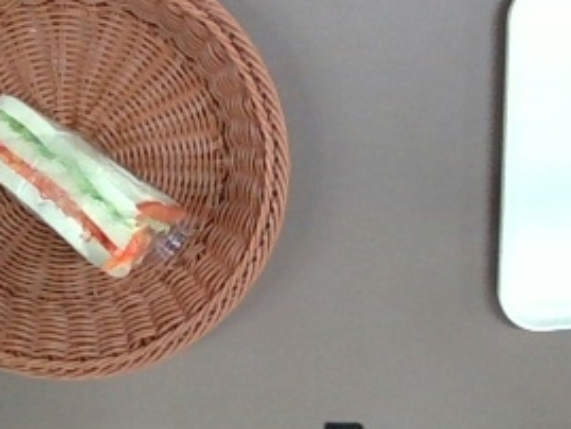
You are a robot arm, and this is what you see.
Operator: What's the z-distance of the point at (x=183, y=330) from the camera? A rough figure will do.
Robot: about 57 cm
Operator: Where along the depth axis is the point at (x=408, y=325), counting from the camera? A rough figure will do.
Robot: about 66 cm
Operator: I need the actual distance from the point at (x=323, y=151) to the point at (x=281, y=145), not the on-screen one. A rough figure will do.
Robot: about 7 cm
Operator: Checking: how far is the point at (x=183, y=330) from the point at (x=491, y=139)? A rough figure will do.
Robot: about 26 cm
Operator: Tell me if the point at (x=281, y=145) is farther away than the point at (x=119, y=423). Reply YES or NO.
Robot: NO
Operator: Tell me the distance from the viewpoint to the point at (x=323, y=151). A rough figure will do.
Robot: about 60 cm
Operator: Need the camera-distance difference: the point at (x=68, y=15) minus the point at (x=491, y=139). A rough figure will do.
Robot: about -9 cm
